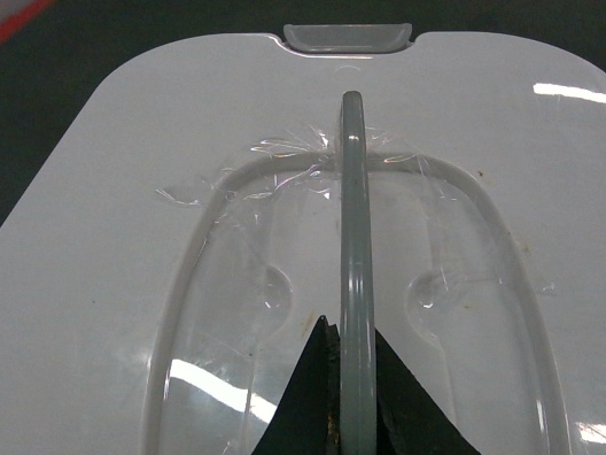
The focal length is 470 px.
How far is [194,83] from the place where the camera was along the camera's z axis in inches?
7.87

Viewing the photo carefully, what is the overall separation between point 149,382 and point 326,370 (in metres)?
0.06

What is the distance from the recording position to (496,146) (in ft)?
0.55

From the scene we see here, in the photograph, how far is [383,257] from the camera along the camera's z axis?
0.451ft

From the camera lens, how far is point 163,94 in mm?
197

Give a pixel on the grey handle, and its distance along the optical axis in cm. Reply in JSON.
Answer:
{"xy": [352, 279], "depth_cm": 8.2}

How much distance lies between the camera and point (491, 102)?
183 millimetres

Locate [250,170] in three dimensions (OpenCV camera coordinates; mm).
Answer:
(-18, -20, 163)

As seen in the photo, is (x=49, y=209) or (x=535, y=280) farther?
(x=49, y=209)

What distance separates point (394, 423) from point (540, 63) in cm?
18.9

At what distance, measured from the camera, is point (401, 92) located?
18.9 cm

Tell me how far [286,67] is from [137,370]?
14.3cm

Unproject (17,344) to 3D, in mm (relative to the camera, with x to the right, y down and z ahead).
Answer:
(-76, 31, 123)

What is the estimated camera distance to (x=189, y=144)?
174 mm

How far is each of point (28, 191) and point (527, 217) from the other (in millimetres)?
167

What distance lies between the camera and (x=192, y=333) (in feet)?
0.41

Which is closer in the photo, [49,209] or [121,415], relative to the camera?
[121,415]

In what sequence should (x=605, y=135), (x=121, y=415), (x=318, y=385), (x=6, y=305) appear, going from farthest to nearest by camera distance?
(x=605, y=135)
(x=6, y=305)
(x=121, y=415)
(x=318, y=385)
